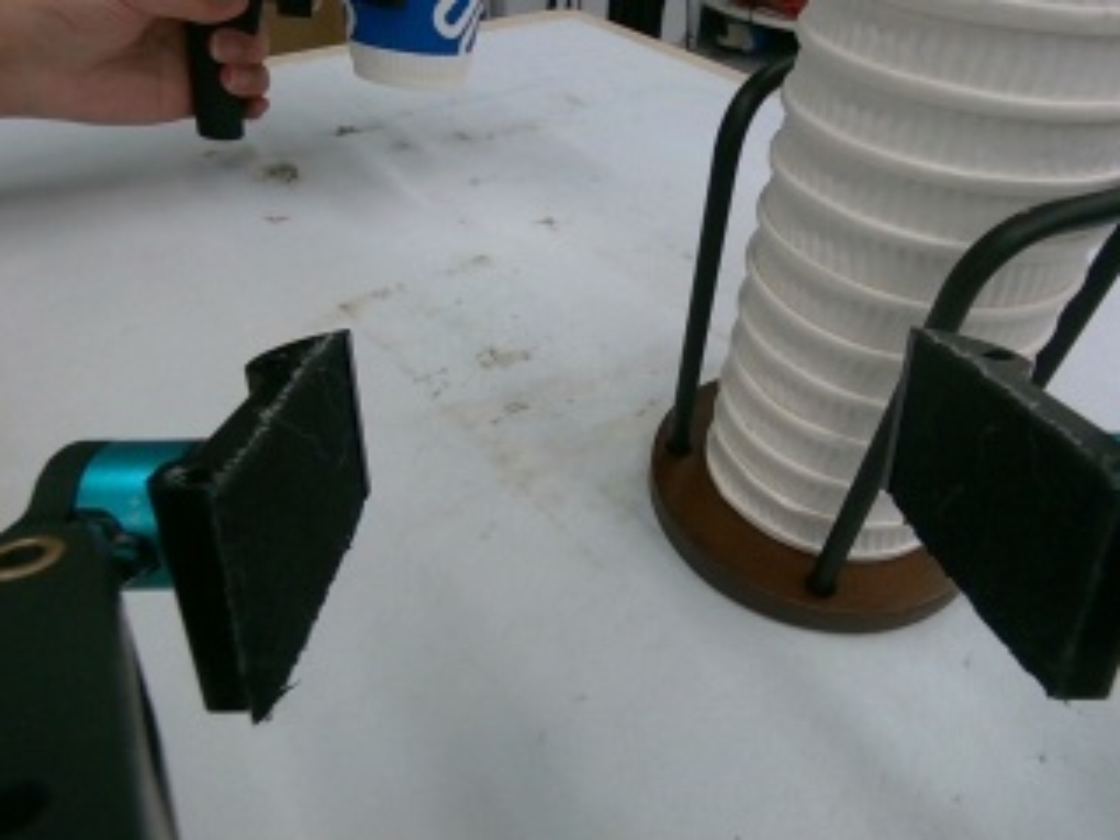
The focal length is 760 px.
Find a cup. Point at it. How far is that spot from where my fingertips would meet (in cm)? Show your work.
Where the fingertips would meet: pixel (626, 477), depth ≈ 11.2 cm
Cup: pixel (414, 64), depth ≈ 35.4 cm
Forward = object depth − fingertip depth = 35.4 − 11.2 = 24.2 cm
Right of the fingertips ≈ -7.9 cm
Down from the fingertips ≈ -17.5 cm
Straight-line distance = √(forward² + right² + down²) = √(24.2² + (-7.9)² + (-17.5)²) = 30.9 cm
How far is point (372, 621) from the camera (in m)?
0.211
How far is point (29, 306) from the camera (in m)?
0.317
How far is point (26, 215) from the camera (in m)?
0.373
